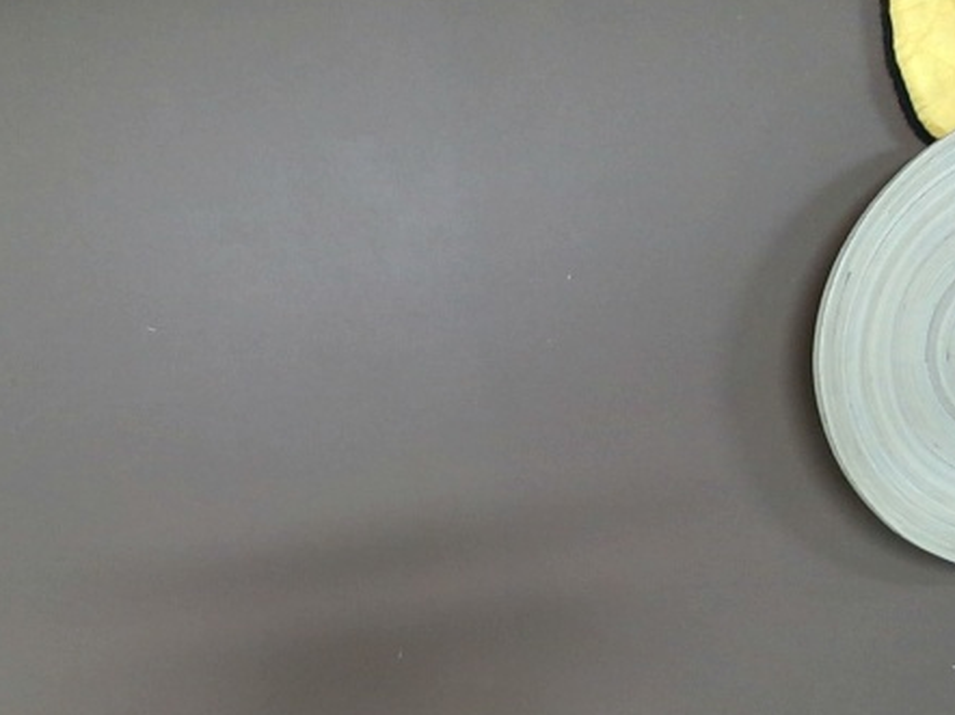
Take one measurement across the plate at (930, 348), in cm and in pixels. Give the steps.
Actual span ≈ 25.3 cm
Edges: (931, 147), (931, 551)
Span in the image = 551 − 147 = 404 px
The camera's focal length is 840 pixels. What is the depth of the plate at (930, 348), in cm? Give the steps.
Distance = focal length × actual span ÷ span in the image = 840 × 25.3 ÷ 404 = 52.6 cm
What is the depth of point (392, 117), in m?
0.533
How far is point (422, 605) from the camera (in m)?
0.576
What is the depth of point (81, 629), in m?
0.585
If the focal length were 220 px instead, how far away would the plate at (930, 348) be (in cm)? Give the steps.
Distance = focal length × actual span ÷ span in the image = 220 × 25.3 ÷ 404 = 13.8 cm
